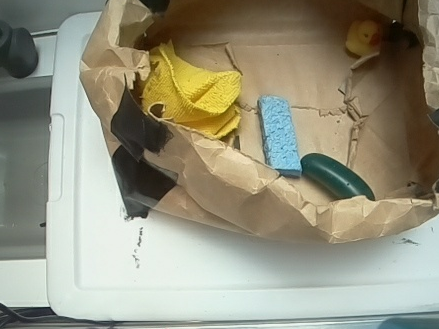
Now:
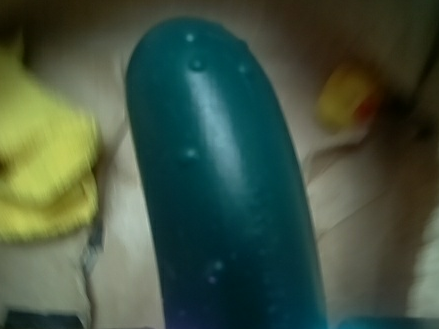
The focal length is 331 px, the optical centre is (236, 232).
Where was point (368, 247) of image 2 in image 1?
[396, 119]
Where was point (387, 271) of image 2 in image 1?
[411, 130]
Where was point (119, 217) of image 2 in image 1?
[248, 131]
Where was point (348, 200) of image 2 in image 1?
[377, 94]
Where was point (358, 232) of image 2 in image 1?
[388, 111]
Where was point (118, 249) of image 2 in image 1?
[251, 149]
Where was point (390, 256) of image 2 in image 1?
[411, 121]
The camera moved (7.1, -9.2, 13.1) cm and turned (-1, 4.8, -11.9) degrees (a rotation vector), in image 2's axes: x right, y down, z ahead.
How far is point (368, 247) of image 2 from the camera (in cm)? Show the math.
In image 1: (396, 119)
Lens distortion: too large to triangulate
Depth by eye ~ 19.1 cm
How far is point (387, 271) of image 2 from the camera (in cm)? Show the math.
In image 1: (411, 130)
Lens distortion: too large to triangulate
Depth by eye ~ 19.1 cm
